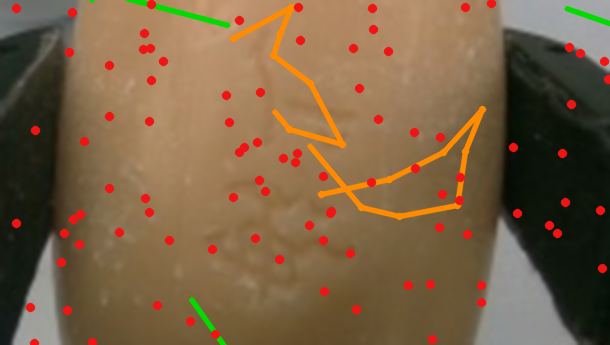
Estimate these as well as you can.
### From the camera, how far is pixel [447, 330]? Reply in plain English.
Pixel [447, 330] is at a depth of 87 mm.

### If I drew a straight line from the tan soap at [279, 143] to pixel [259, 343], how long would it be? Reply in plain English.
distance from the tan soap at [279, 143] to pixel [259, 343] is roughly 22 mm

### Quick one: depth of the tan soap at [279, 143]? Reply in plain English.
The range from the camera to the tan soap at [279, 143] is 77 mm.

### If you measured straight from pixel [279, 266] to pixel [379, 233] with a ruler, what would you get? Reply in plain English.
Straight-line distance, pixel [279, 266] to pixel [379, 233]: 12 mm.

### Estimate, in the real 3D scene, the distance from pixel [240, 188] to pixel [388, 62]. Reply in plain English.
Pixel [240, 188] and pixel [388, 62] sit about 22 mm from each other.

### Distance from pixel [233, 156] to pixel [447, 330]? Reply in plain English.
Measured in 3D, the distance from pixel [447, 330] to pixel [233, 156] is 33 mm.

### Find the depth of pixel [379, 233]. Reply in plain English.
The camera sees pixel [379, 233] at a depth of 80 mm.

